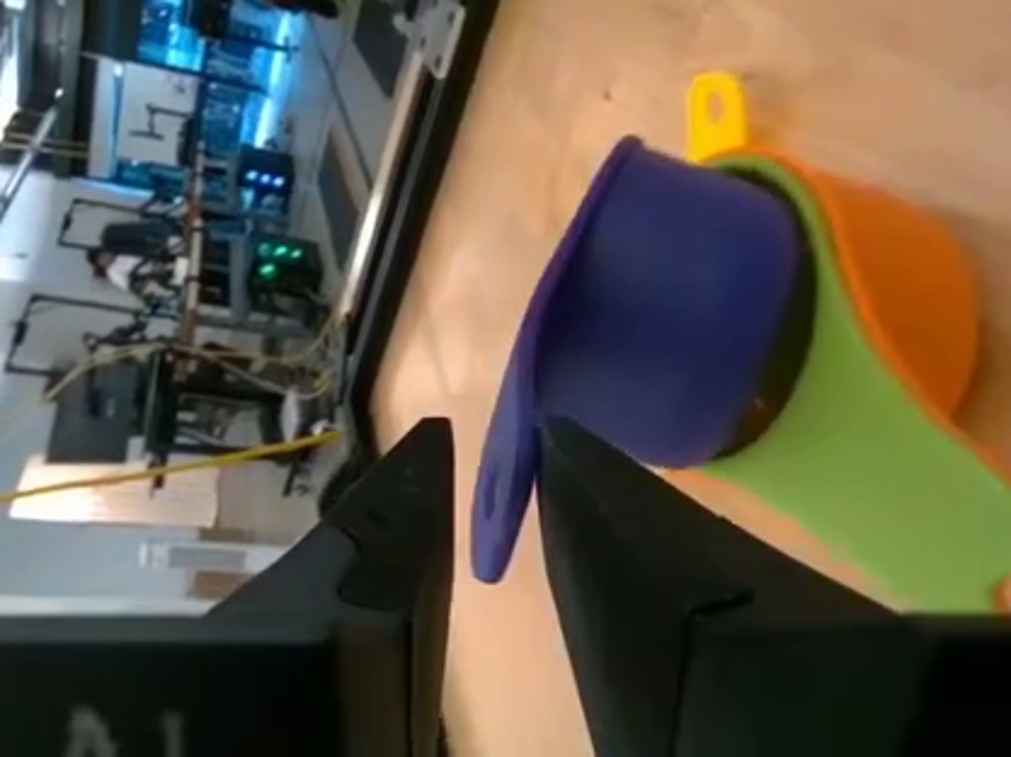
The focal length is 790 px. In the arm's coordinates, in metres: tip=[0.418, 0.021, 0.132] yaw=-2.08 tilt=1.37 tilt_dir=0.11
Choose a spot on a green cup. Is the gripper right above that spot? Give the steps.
Green cup: pixel (859, 467)
Spot straight below the gripper: (1000, 533)
Error right in the image ≈ -0.016 m
Error up in the image ≈ 0.018 m
Image right, in the arm's axes = (cos(yaw), sin(yaw)) = (cos(-2.08), sin(-2.08)) = (-0.487, -0.873)
Image up, in the arm's axes = (-sin(yaw), cos(yaw)) = (0.873, -0.487)
Move = error right * image right + error up * image up = -0.016 * (-0.487, -0.873) + 0.018 * (0.873, -0.487) = (0.024, 0.005) m
New position = tip + move = (0.418, 0.021) + (0.024, 0.005) = (0.442, 0.026) m
Length of the move = sqrt(0.024^2 + 0.005^2) = 0.025 m
Lined up (within 0.02 m)? 0.025 >= 0.02, so no
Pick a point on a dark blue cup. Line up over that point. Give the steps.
Dark blue cup: pixel (677, 333)
Spot straight below the gripper: (1000, 533)
Error right in the image ≈ -0.014 m
Error up in the image ≈ 0.039 m
Image right, in the arm's axes = (cos(yaw), sin(yaw)) = (cos(-2.08), sin(-2.08)) = (-0.487, -0.873)
Image up, in the arm's axes = (-sin(yaw), cos(yaw)) = (0.873, -0.487)
Move = error right * image right + error up * image up = -0.014 * (-0.487, -0.873) + 0.039 * (0.873, -0.487) = (0.041, -0.007) m
New position = tip + move = (0.418, 0.021) + (0.041, -0.007) = (0.459, 0.014) m
Length of the move = sqrt(0.041^2 + (-0.007)^2) = 0.042 m
Lined up before the move (within 0.02 m)? 0.042 >= 0.02, so no
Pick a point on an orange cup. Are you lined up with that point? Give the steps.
Orange cup: pixel (920, 299)
Spot straight below the gripper: (1000, 533)
Error right in the image ≈ -0.004 m
Error up in the image ≈ 0.054 m
Image right, in the arm's axes = (cos(yaw), sin(yaw)) = (cos(-2.08), sin(-2.08)) = (-0.487, -0.873)
Image up, in the arm's axes = (-sin(yaw), cos(yaw)) = (0.873, -0.487)
Move = error right * image right + error up * image up = -0.004 * (-0.487, -0.873) + 0.054 * (0.873, -0.487) = (0.049, -0.023) m
New position = tip + move = (0.418, 0.021) + (0.049, -0.023) = (0.467, -0.002) m
Length of the move = sqrt(0.049^2 + (-0.023)^2) = 0.054 m
Lined up (within 0.02 m)? 0.054 >= 0.02, so no
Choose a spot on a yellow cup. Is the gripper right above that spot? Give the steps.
Yellow cup: pixel (711, 115)
Spot straight below the gripper: (1000, 533)
Error right in the image ≈ -0.053 m
Error up in the image ≈ 0.169 m
Image right, in the arm's axes = (cos(yaw), sin(yaw)) = (cos(-2.08), sin(-2.08)) = (-0.487, -0.873)
Image up, in the arm's axes = (-sin(yaw), cos(yaw)) = (0.873, -0.487)
Move = error right * image right + error up * image up = -0.053 * (-0.487, -0.873) + 0.169 * (0.873, -0.487) = (0.173, -0.036) m
New position = tip + move = (0.418, 0.021) + (0.173, -0.036) = (0.591, -0.015) m
Length of the move = sqrt(0.173^2 + (-0.036)^2) = 0.177 m
Lined up (within 0.02 m)? 0.177 >= 0.02, so no
